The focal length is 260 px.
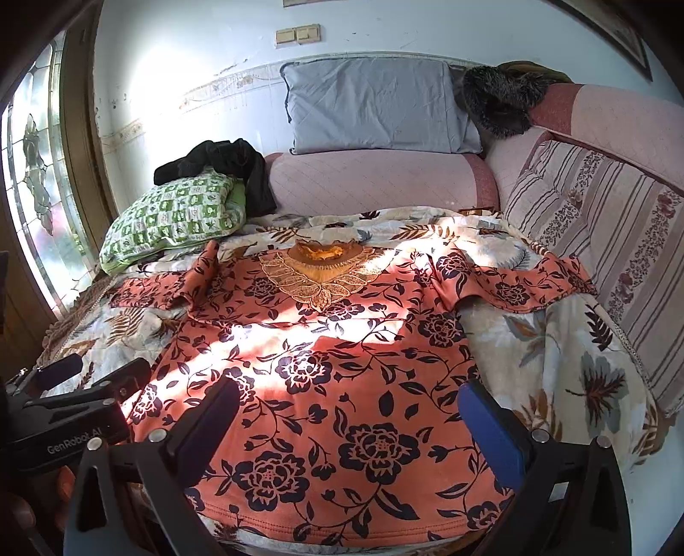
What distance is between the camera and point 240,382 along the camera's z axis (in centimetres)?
32.1

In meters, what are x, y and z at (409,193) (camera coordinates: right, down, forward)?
(0.182, -0.313, 0.706)

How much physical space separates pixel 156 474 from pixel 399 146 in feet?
2.967

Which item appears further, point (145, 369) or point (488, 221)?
point (488, 221)

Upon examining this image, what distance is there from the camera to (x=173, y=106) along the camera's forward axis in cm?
71.1

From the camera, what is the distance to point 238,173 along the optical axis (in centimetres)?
72.1

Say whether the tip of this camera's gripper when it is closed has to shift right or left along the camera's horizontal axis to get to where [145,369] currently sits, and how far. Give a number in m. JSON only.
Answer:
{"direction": "left", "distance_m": 0.137}

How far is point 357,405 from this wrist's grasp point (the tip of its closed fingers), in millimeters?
181

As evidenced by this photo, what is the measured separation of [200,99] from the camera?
28.21 inches

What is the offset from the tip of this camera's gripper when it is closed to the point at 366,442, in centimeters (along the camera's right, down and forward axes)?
(1.9, 11.1, 11.9)

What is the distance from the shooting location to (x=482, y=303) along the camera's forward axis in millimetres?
422

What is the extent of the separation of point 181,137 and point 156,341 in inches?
38.20

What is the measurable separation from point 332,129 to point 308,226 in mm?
342

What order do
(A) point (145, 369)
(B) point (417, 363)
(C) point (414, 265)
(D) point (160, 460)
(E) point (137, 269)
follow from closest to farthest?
(D) point (160, 460) < (A) point (145, 369) < (B) point (417, 363) < (C) point (414, 265) < (E) point (137, 269)

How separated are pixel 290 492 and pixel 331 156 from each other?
830 millimetres

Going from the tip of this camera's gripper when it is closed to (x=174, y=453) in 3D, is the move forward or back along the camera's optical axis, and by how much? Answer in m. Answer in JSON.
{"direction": "back", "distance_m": 0.074}

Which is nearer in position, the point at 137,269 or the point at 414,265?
the point at 414,265

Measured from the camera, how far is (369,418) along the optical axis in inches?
10.79

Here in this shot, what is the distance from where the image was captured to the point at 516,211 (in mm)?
619

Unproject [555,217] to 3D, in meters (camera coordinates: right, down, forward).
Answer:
(0.530, -0.215, 0.491)

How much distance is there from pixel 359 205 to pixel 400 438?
2.082 feet

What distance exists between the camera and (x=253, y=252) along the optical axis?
60.4 cm

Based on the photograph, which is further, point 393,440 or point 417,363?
point 417,363

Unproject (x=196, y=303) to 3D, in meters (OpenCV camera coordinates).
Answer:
(-0.282, 0.004, 0.439)

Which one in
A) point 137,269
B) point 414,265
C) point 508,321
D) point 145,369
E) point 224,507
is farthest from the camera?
point 137,269

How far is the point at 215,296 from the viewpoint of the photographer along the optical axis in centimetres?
48.4

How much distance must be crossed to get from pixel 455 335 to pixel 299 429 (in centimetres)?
24.9
